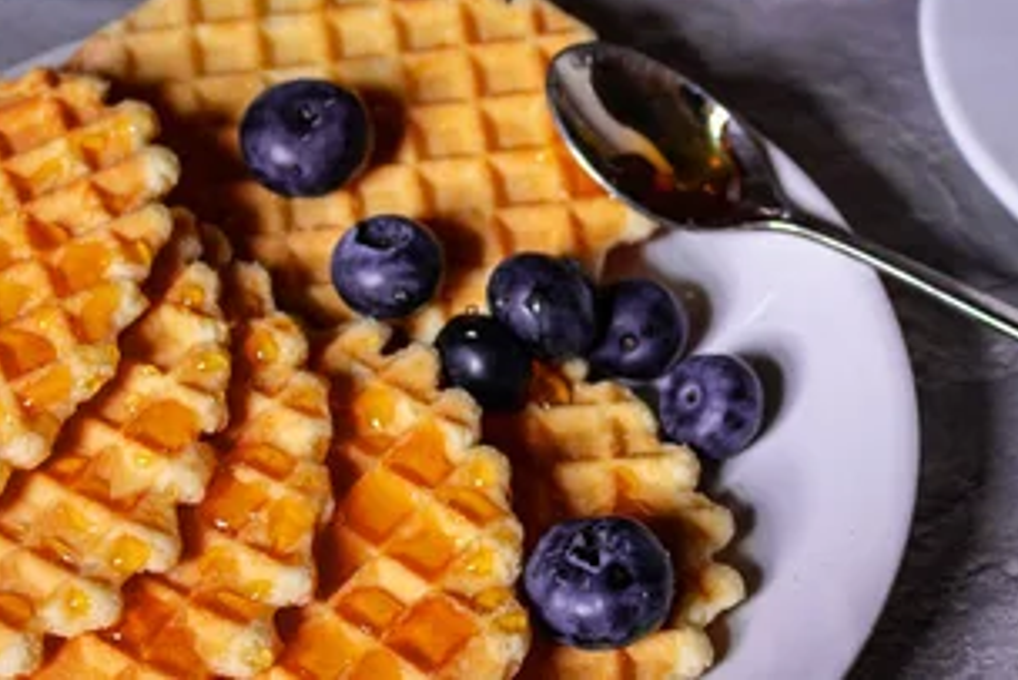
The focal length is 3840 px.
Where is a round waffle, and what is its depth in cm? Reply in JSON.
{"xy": [413, 95], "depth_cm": 59.8}
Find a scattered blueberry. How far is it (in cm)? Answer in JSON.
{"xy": [601, 581], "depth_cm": 51.8}
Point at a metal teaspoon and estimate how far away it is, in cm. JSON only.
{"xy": [748, 192], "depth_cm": 57.8}
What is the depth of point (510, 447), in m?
0.553
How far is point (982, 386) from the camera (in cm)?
58.1
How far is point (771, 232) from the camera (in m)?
0.575
